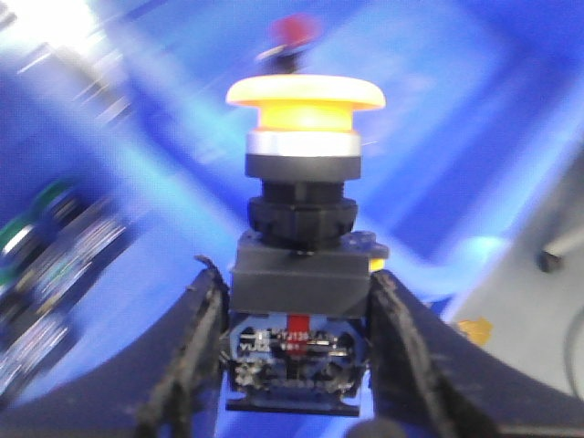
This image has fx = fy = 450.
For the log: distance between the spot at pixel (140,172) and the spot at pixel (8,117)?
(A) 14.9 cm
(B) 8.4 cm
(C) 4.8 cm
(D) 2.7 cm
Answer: A
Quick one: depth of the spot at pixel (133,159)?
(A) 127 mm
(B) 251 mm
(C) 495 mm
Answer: B
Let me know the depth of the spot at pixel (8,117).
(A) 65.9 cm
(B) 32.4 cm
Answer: B
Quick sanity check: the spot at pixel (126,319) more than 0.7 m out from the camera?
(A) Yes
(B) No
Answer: B
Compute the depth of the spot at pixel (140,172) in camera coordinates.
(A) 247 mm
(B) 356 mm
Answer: A
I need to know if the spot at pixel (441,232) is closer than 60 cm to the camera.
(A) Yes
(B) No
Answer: A
